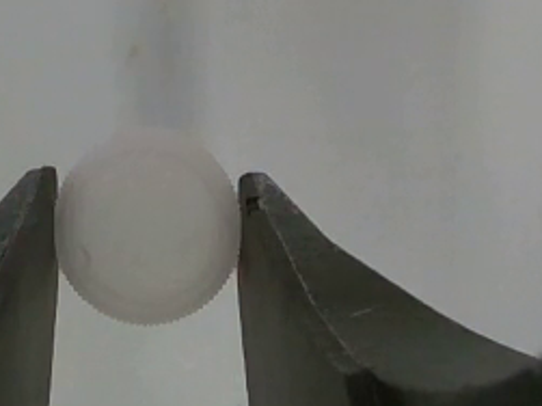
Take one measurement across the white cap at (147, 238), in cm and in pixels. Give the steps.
Real size: about 3.2 cm
Endpoints: (147, 130), (147, 322)
Apparent size = 322 - 130 = 192 px
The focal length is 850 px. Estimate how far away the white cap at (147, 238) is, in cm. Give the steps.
Depth = focal length * real size / apparent size = 850 * 3.2 / 192 = 14.2 cm
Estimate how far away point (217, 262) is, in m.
0.142
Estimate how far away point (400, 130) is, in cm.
23.6
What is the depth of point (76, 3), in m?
0.244
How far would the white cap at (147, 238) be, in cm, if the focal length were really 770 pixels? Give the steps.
Depth = focal length * real size / apparent size = 770 * 3.2 / 192 = 12.8 cm
